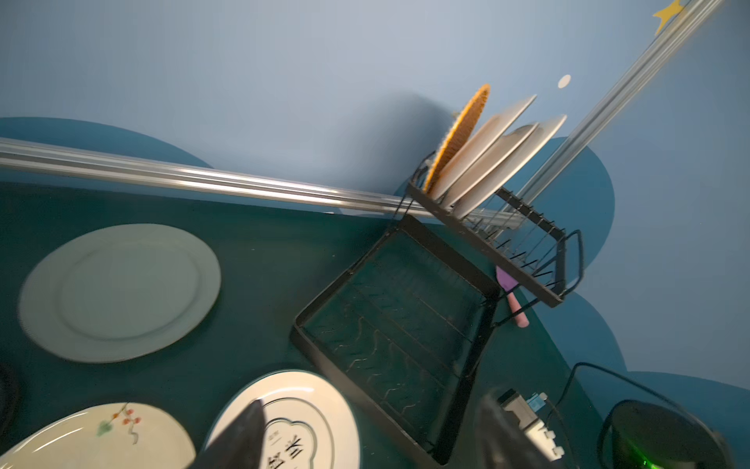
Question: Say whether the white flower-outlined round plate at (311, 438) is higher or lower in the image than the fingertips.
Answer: The white flower-outlined round plate at (311, 438) is lower in the image.

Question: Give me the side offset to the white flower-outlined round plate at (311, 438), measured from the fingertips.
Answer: That's 3.1 inches left.

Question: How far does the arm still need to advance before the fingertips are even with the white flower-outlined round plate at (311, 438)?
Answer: Roughly 6.4 inches.

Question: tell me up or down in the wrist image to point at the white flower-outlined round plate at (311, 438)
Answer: Down in the wrist-cam view.

